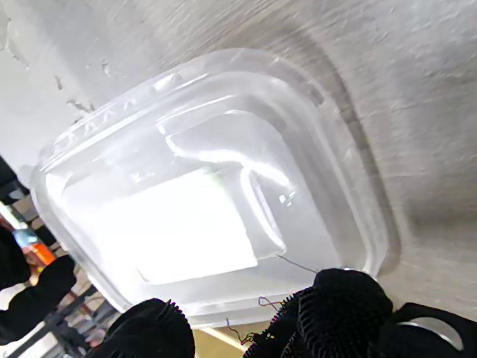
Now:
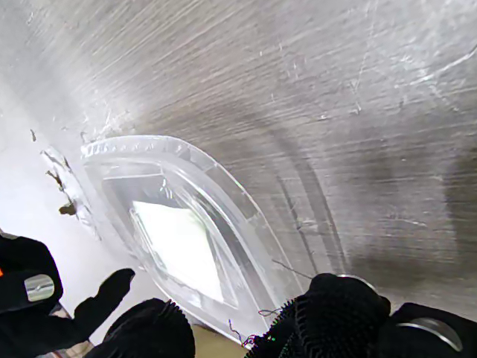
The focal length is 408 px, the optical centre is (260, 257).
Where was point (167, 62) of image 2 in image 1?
out of view
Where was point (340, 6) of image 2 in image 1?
out of view
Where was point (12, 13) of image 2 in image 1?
out of view
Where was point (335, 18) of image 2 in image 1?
out of view
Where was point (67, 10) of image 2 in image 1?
out of view
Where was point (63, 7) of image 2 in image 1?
out of view
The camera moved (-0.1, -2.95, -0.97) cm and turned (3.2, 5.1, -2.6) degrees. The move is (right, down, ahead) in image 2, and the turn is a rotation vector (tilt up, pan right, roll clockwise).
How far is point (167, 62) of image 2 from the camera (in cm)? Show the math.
Same point in image 1: out of view, so can't triangulate
Depth ≈ 15.2 cm
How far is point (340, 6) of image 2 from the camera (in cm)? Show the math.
Same point in image 1: out of view, so can't triangulate
Depth ≈ 9.6 cm
